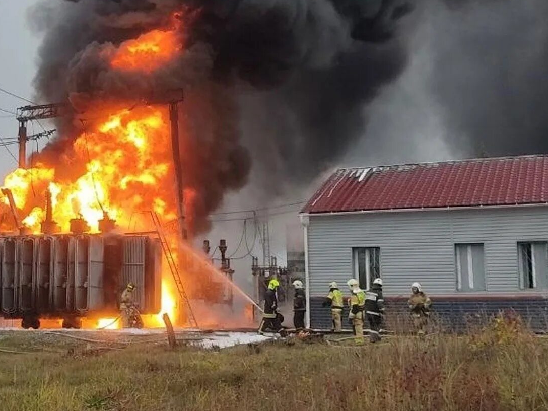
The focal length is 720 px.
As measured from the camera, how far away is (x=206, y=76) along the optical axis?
32450 millimetres

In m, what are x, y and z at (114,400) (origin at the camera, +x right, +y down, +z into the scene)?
(-1.54, 1.88, 6.77)

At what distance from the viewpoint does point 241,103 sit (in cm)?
3579

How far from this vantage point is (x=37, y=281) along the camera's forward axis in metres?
27.2

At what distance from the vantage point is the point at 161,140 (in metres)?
31.3

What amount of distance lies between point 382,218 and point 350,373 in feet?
46.4

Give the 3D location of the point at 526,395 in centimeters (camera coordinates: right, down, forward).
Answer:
(253, 191, 749)

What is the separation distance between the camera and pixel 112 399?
702 centimetres

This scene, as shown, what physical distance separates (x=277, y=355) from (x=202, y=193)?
20.3 metres

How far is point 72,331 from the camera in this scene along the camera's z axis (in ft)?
66.9

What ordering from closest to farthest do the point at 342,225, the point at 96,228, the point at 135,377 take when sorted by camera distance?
the point at 135,377
the point at 342,225
the point at 96,228

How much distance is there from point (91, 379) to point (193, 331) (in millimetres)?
10898

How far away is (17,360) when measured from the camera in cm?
1287

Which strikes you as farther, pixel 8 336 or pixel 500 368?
pixel 8 336

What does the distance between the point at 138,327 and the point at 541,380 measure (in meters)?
17.8

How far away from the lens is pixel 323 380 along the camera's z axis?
8.61 metres

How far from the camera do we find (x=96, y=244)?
86.9ft

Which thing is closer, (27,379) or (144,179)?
(27,379)

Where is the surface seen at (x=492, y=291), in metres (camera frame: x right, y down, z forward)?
(6.28, 2.50, 21.55)

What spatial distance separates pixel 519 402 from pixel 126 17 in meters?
28.6

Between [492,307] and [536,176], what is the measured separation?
4504 millimetres

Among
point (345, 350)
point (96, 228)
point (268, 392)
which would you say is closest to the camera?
point (268, 392)

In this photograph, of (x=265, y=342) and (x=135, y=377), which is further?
(x=265, y=342)
